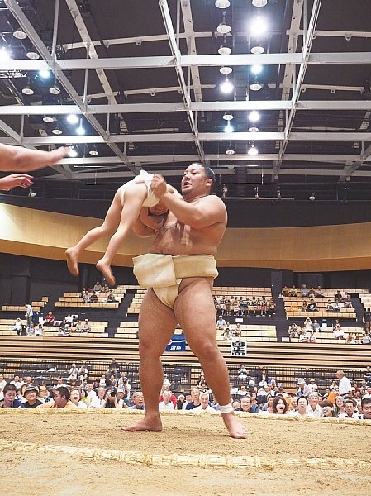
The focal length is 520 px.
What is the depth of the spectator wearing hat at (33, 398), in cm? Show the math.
Edge pixels: (32, 385), (32, 408)
Actual size ≈ 26.2 cm
Apparent size = 408 − 385 = 23 px
Distance = focal length × actual size ÷ apparent size = 520 × 26.2 ÷ 23 = 592.3 cm
